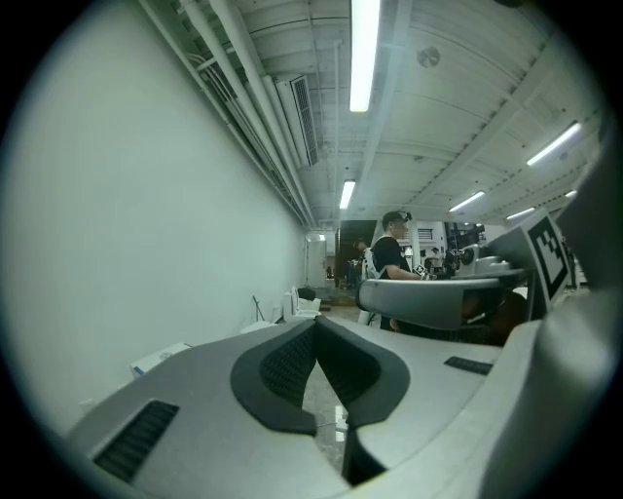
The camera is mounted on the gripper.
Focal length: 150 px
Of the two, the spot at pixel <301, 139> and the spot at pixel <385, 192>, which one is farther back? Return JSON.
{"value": "spot at pixel <385, 192>"}

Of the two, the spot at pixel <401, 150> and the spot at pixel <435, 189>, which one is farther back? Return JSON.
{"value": "spot at pixel <435, 189>"}

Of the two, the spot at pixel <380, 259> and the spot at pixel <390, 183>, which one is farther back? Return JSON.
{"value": "spot at pixel <390, 183>"}

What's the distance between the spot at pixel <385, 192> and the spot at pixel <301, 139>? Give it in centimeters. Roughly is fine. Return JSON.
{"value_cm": 238}

